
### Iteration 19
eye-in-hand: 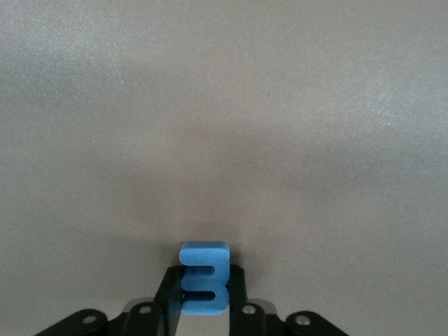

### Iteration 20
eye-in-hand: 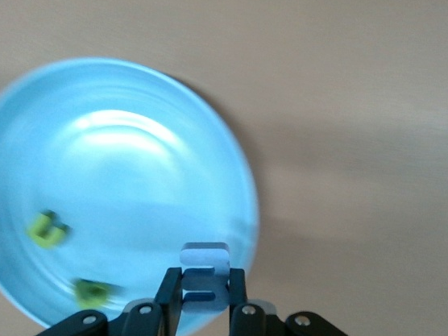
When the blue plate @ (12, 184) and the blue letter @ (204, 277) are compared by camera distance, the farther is the blue plate.
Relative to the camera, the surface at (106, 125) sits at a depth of 9 inches.
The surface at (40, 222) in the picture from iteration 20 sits 9 inches from the camera.
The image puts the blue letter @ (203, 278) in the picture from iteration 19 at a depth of 6 inches.
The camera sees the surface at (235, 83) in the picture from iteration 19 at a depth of 5 inches.
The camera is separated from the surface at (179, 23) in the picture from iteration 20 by 8 inches.
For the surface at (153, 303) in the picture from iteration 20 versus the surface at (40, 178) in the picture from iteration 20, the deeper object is the surface at (40, 178) in the picture from iteration 20.
